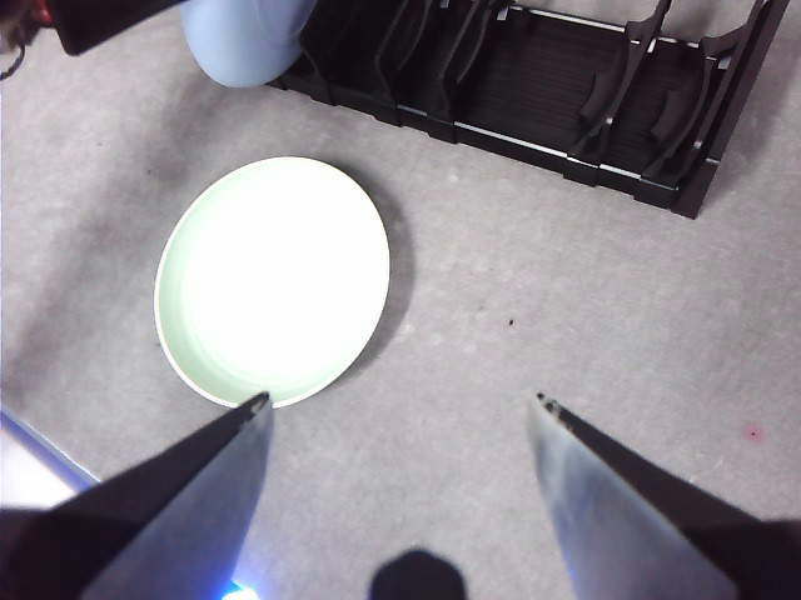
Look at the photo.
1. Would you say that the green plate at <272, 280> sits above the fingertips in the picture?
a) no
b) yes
b
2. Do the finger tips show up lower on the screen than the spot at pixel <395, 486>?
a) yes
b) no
b
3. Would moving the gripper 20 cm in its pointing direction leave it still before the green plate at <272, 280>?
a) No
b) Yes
b
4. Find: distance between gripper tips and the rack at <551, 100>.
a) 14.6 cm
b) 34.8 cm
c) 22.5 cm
b
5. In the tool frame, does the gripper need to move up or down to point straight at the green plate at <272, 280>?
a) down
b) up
a
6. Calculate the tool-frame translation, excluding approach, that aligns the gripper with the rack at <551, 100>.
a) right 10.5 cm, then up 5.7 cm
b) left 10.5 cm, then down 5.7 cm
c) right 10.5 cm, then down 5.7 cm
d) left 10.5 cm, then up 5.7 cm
a
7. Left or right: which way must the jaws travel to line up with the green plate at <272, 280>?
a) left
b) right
a
